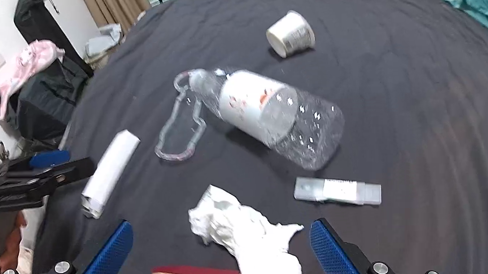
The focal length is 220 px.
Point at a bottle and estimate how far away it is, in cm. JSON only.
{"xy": [296, 123], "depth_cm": 17.5}
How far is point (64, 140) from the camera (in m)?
0.325
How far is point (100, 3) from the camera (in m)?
1.465
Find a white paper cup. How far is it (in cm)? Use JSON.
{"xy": [290, 35], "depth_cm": 29.1}
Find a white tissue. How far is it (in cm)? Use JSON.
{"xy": [258, 244], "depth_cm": 15.8}
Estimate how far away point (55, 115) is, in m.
0.798
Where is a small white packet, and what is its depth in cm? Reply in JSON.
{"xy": [320, 190], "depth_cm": 18.3}
